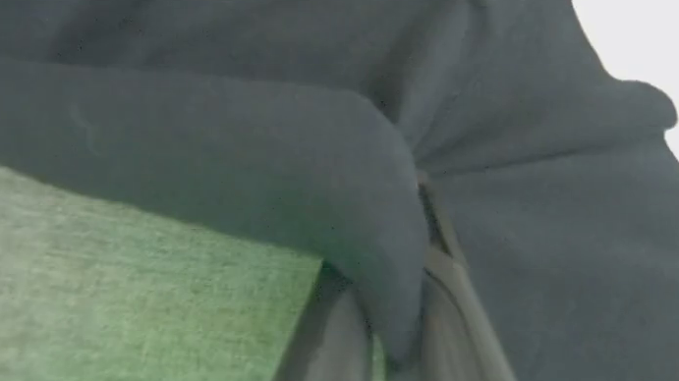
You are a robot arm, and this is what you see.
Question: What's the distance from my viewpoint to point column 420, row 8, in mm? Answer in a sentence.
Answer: Point column 420, row 8 has a depth from the camera of 121 millimetres.

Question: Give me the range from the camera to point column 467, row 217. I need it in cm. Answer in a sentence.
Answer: The distance from the camera to point column 467, row 217 is 11.7 centimetres.

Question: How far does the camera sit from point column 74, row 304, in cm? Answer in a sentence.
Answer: Measured from the camera, point column 74, row 304 is 9.9 centimetres away.

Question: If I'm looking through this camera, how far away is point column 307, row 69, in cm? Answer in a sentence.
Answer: The camera sees point column 307, row 69 at a depth of 11.7 centimetres.

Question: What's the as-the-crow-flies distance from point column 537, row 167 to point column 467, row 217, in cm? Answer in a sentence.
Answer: The 3D distance between point column 537, row 167 and point column 467, row 217 comes to 2.5 centimetres.

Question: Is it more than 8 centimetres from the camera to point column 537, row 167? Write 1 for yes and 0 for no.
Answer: 1

